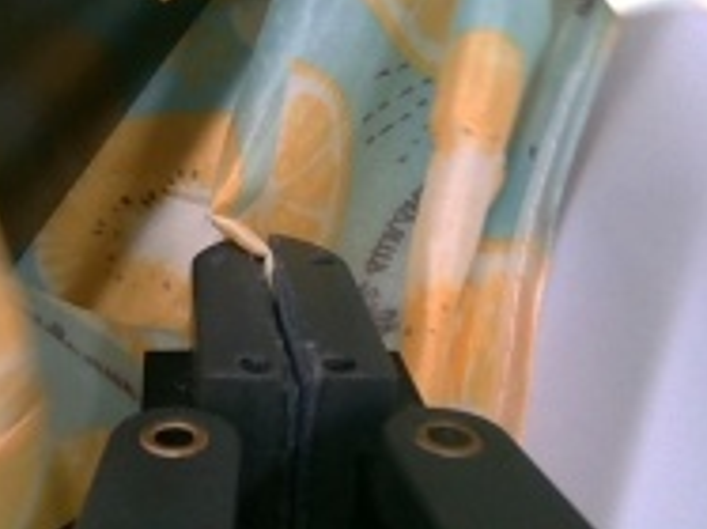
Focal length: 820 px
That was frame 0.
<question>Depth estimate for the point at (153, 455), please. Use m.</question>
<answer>0.068</answer>
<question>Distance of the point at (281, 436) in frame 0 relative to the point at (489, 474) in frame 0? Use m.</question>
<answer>0.020</answer>
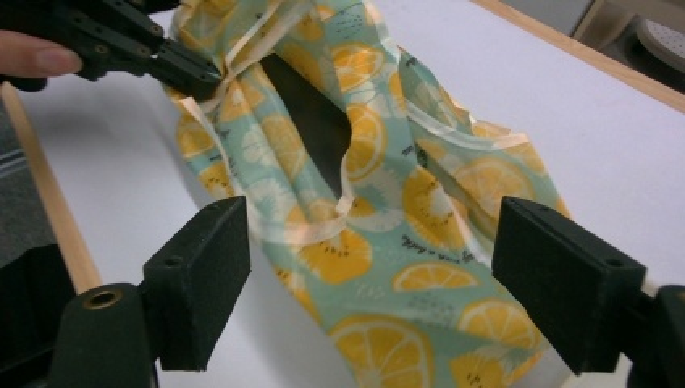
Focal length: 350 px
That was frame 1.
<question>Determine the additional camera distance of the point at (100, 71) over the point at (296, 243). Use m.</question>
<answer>0.030</answer>
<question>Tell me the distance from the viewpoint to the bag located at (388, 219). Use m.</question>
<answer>0.187</answer>
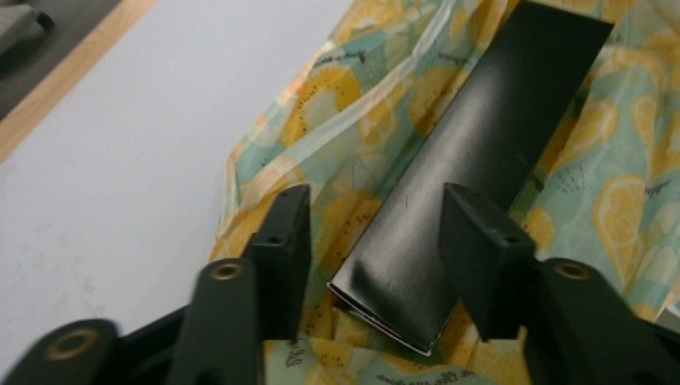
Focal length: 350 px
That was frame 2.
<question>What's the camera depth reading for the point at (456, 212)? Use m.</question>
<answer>0.092</answer>
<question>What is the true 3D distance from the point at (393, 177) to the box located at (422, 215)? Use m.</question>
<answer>0.042</answer>
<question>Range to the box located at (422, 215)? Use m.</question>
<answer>0.149</answer>
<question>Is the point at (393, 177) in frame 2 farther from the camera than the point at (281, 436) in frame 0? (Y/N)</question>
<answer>Y.</answer>
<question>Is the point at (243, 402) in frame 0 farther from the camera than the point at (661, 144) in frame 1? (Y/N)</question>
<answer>N.</answer>
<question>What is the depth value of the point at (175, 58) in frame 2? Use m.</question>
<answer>0.307</answer>
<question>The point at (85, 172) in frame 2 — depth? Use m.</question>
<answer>0.277</answer>
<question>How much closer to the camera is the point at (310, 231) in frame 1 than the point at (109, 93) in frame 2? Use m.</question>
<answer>0.124</answer>
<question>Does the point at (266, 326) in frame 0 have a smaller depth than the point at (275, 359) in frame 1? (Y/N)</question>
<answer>Y.</answer>
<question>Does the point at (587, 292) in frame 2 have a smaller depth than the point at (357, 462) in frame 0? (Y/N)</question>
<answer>Y.</answer>
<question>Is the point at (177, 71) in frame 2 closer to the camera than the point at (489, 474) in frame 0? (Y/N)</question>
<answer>N.</answer>
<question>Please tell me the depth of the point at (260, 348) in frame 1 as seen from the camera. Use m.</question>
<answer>0.195</answer>
